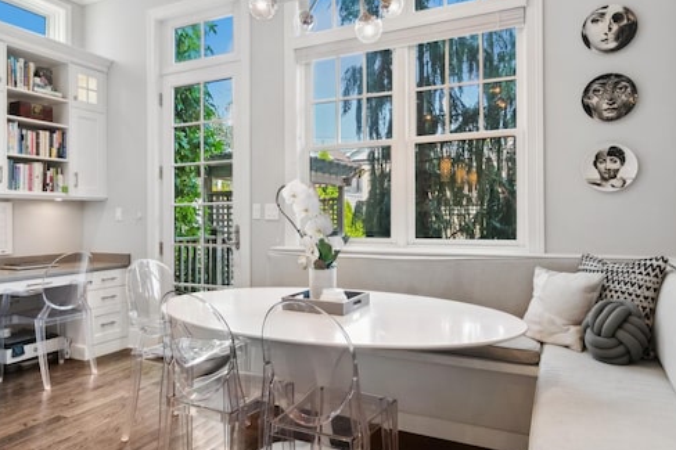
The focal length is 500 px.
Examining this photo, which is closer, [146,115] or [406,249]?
[406,249]

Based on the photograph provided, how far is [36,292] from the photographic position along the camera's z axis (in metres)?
3.41

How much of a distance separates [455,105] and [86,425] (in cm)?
280

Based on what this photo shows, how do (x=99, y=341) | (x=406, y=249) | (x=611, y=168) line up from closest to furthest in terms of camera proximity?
(x=611, y=168)
(x=406, y=249)
(x=99, y=341)

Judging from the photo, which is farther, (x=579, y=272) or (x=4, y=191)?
(x=4, y=191)

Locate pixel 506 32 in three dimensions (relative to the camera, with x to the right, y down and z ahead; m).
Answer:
(1.00, -1.14, 3.00)

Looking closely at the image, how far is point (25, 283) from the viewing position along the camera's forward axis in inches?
133

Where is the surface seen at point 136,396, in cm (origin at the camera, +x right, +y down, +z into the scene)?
(-104, 88, 253)

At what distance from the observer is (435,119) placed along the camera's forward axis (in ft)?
10.5

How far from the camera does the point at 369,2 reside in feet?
10.8

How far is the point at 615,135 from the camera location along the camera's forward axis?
2.69m

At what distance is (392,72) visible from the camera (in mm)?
3296

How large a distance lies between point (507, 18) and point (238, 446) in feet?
8.66

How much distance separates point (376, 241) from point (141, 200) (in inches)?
83.4

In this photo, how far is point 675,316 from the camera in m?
1.84

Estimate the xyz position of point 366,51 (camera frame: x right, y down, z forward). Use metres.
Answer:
(0.19, -1.17, 3.36)

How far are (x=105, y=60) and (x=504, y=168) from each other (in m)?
3.42

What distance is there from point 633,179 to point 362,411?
6.40ft

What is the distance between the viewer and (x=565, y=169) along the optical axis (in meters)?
2.80

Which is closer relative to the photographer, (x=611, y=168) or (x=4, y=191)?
(x=611, y=168)

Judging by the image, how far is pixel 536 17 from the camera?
112 inches

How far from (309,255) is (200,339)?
62cm

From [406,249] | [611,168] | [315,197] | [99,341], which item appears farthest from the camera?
[99,341]
